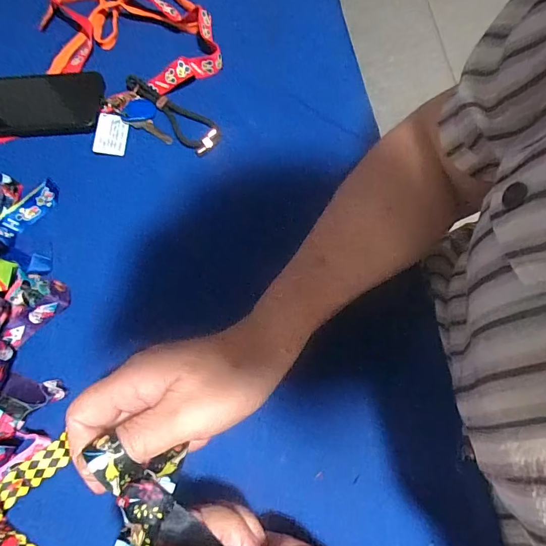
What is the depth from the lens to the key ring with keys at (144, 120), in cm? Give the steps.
Opposite edges: (117, 94), (212, 149)
Real size parallel to the image plane ≈ 11.4 cm
Size in the image = √((212 − 117)² + (149 − 94)²) = 110 px
Focal length ≈ 400 px
Distance from the camera = focal length × real size / size in the image = 400 × 11.4 / 110 = 41.5 cm
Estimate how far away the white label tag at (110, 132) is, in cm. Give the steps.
Opposite edges: (115, 114), (107, 155)
Real size parallel to the image plane ≈ 4.3 cm
Size in the image = √((115 − 107)² + (155 − 114)²) = 42 px
Distance from the camera = focal length × real size / size in the image = 400 × 4.3 / 42 = 41.0 cm
